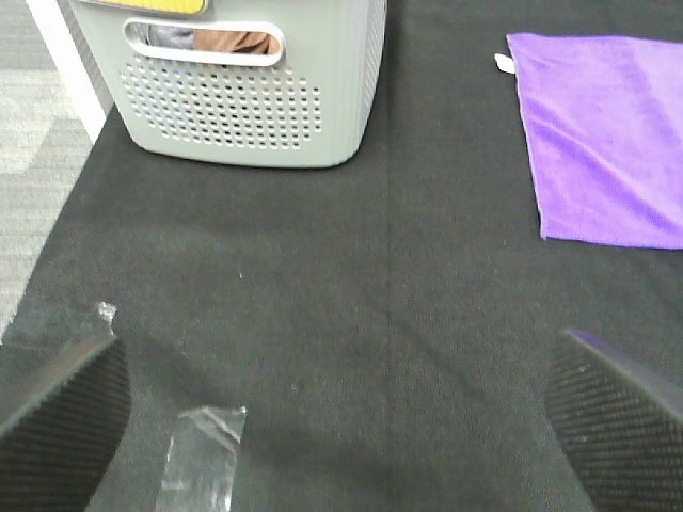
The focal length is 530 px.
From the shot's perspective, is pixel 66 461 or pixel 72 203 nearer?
pixel 66 461

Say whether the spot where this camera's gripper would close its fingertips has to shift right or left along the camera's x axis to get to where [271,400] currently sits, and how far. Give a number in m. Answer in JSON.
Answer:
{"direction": "left", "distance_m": 0.047}

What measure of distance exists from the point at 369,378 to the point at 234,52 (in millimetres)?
266

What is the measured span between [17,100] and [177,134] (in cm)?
167.6

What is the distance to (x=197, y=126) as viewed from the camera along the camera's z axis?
0.466 m

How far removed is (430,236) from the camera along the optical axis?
45.6cm

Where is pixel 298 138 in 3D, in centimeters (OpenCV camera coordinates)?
(-3.7, -8.4, 46.8)

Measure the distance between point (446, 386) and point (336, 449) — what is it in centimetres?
8.8

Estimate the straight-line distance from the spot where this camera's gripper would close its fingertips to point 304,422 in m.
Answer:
0.253

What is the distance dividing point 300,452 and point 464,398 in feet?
0.384

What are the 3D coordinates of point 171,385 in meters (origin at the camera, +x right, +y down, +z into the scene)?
(-0.117, 0.107, 0.370)

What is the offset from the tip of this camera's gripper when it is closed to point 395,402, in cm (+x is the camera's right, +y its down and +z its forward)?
(3.8, 8.5, 24.2)

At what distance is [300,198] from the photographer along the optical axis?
1.582 feet

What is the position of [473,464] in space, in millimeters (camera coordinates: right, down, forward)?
(85, 148, 338)

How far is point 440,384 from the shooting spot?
0.371m

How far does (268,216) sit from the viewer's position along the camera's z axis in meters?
0.469

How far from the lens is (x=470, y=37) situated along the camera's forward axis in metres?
0.653

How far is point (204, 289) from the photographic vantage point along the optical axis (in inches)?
16.55

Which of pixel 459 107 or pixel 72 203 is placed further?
pixel 459 107

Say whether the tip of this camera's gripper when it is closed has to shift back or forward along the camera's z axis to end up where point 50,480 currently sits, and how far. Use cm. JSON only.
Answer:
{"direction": "back", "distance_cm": 3.1}

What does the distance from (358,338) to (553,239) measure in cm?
19.4

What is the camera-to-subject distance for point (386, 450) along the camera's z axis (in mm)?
343

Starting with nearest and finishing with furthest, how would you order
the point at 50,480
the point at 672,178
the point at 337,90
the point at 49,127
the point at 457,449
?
the point at 50,480 < the point at 457,449 < the point at 337,90 < the point at 672,178 < the point at 49,127

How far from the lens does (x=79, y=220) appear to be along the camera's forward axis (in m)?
0.465

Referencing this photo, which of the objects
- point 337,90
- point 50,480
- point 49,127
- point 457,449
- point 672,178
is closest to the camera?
point 50,480

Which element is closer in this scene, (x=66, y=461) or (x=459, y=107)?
(x=66, y=461)

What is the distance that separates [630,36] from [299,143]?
0.463 m
